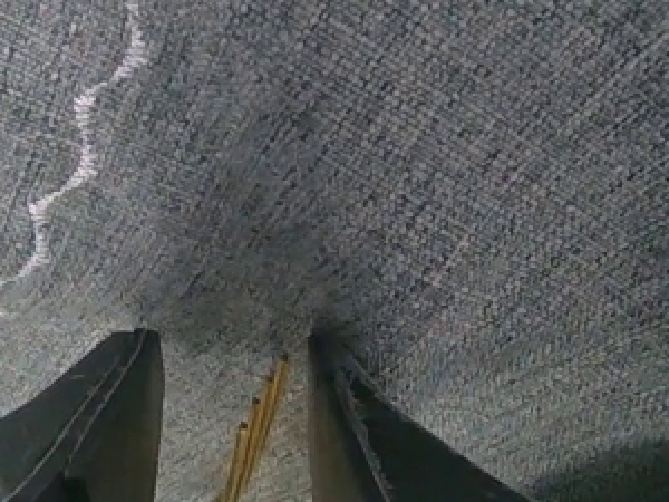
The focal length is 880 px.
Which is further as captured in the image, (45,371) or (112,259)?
(45,371)

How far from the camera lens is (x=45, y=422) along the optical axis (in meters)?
0.096

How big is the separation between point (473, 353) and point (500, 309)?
0.012 meters

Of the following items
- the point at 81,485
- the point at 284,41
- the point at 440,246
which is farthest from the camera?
the point at 440,246

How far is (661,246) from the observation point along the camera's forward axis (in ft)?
0.396

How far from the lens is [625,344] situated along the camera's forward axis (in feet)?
0.445

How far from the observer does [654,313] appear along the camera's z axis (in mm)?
130

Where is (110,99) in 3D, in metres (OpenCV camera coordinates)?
(-0.031, -0.021, 0.117)

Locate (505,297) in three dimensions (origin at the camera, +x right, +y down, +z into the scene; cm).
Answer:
(2.5, 0.7, 13.3)

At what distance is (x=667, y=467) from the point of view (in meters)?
0.155

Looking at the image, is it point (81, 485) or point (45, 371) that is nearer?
point (81, 485)

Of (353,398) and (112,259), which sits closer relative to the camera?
(353,398)

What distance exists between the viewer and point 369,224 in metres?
0.127

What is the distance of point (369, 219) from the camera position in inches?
4.96

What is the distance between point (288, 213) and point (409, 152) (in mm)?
21

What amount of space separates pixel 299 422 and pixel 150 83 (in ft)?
0.258

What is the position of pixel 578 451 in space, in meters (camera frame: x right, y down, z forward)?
(0.042, 0.035, 0.157)

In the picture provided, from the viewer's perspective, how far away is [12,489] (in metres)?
0.078

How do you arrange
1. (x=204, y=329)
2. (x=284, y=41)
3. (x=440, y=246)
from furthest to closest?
(x=204, y=329) → (x=440, y=246) → (x=284, y=41)

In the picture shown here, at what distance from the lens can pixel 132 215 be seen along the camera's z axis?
0.133 meters

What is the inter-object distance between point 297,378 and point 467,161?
59mm

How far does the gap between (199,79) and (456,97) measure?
0.033m

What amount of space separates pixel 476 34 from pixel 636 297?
4.9 cm
